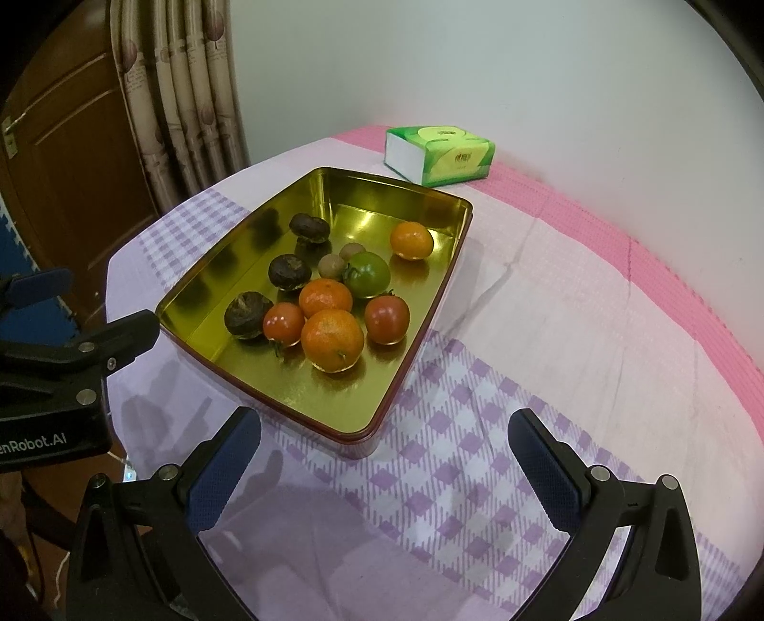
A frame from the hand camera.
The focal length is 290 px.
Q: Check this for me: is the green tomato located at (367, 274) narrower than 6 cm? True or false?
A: true
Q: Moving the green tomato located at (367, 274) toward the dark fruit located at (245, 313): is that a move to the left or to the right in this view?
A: left
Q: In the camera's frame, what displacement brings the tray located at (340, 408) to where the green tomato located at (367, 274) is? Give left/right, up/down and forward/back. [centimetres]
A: right by 1.6, up by 9.2 and forward by 3.4
